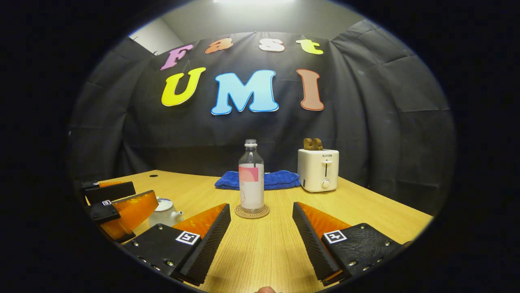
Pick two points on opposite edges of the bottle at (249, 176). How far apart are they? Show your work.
True size: about 5.2 cm
Endpoints: (239, 176), (263, 176)
Size in the image = 263 - 239 = 24 px
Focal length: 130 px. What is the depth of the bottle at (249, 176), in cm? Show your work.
Depth = focal length * true size / size in the image = 130 * 5.2 / 24 = 28.2 cm
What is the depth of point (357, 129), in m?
0.590
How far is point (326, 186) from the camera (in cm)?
37.5
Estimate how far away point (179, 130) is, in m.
0.668
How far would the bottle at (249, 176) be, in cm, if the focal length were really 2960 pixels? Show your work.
Depth = focal length * true size / size in the image = 2960 * 5.2 / 24 = 641.3 cm
